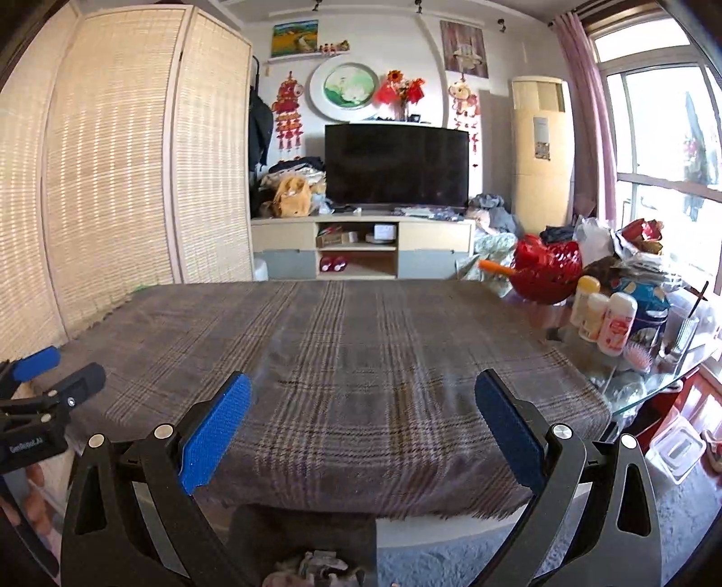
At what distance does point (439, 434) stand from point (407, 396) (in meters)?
0.07

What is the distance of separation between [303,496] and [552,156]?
213.9 cm

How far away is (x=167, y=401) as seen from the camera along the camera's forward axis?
26.6cm

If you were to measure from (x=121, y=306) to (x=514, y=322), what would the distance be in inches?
36.61

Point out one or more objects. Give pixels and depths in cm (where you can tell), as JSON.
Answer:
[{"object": "red basket", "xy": [544, 266], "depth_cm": 50.6}, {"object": "clear plastic box", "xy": [677, 447]}]

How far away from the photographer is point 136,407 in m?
0.24

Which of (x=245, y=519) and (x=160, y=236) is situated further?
(x=160, y=236)

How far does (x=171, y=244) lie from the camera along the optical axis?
0.76 meters

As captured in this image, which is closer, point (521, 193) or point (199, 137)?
point (199, 137)

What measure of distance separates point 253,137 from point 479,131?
1.75m

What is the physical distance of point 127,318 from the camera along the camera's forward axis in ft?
1.56

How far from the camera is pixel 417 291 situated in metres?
0.62

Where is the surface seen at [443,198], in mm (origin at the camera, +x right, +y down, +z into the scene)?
(616, -723, 1897)

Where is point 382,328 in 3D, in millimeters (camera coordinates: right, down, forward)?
(37, 53, 457)

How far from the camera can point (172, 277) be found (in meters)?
0.79

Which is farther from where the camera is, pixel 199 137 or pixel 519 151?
pixel 519 151

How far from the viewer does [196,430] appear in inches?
2.67

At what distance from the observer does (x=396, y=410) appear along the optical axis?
0.28 m
